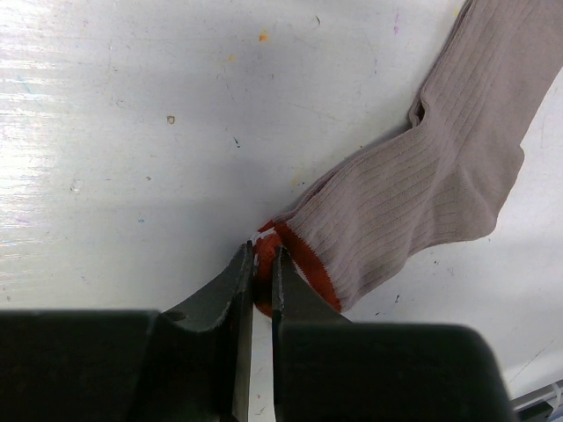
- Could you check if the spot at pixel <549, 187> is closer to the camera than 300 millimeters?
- yep
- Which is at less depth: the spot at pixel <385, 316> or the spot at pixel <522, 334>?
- Should be the spot at pixel <385, 316>.
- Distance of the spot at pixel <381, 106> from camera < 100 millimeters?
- nope
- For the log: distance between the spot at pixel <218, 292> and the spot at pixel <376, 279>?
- That's roughly 117 millimeters.
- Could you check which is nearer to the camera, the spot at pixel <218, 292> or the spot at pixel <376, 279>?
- The closer one is the spot at pixel <218, 292>.
